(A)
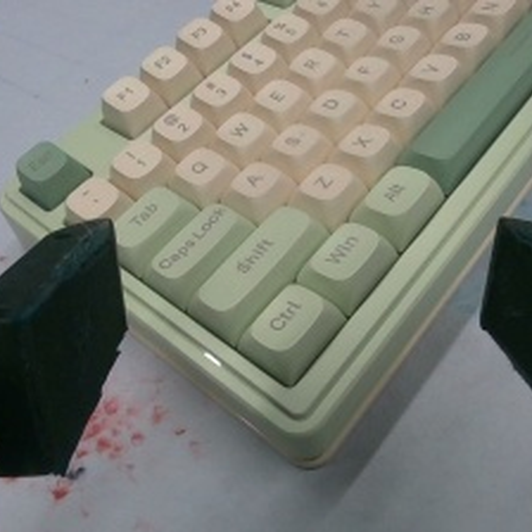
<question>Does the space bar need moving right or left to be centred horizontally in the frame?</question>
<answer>left</answer>
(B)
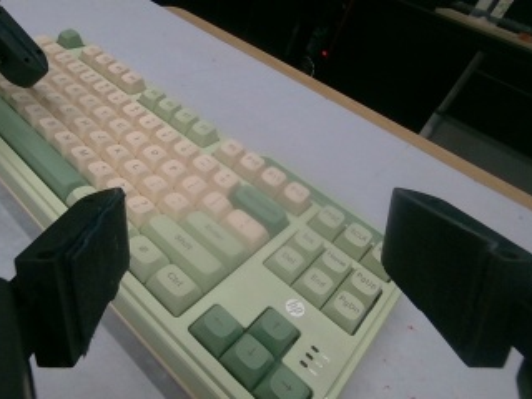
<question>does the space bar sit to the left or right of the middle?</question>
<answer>left</answer>
